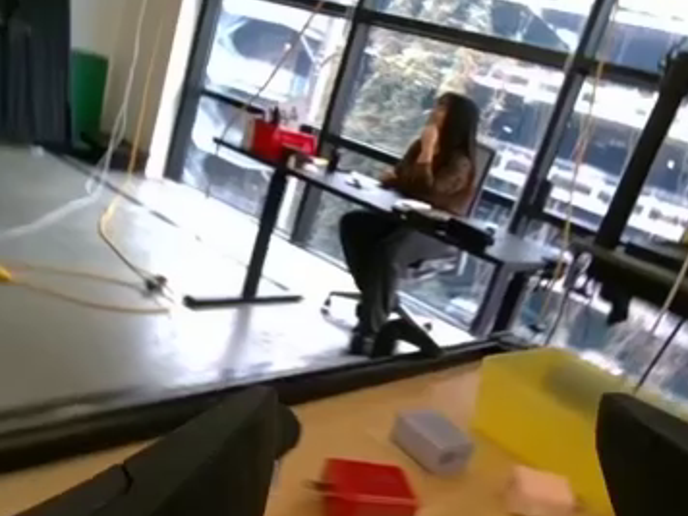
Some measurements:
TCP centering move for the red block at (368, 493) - 0.017 metres left; 0.194 metres down
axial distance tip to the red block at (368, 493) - 0.241 metres
